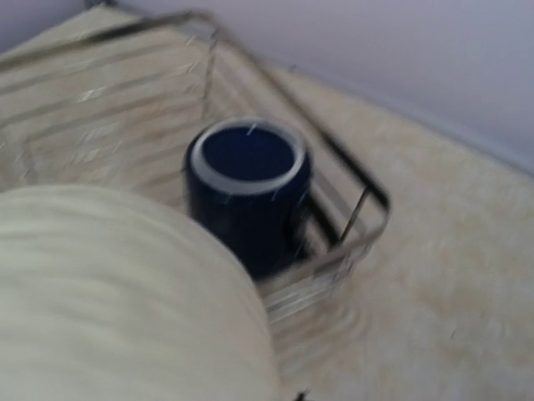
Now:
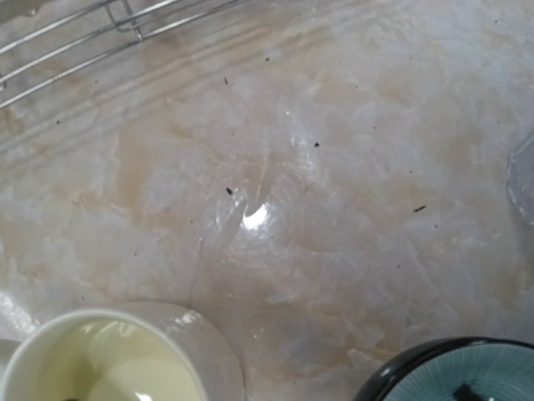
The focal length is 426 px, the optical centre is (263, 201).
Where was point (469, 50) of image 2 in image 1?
[427, 379]
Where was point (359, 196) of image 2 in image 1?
out of view
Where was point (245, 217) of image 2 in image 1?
out of view
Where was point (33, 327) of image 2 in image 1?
out of view
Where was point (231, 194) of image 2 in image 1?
out of view
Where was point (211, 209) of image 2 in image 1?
out of view
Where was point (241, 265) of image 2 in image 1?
out of view
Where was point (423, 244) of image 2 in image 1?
out of view
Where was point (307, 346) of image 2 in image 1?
out of view
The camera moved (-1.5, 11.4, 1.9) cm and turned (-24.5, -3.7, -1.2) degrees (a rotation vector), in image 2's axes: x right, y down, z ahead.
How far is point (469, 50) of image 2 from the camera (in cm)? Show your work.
In image 1: (427, 379)
Lens distortion: too large to triangulate
Depth by eye ≈ 28.5 cm
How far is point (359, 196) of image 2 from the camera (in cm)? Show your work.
In image 1: out of view, so can't triangulate
Depth by eye ≈ 25.4 cm
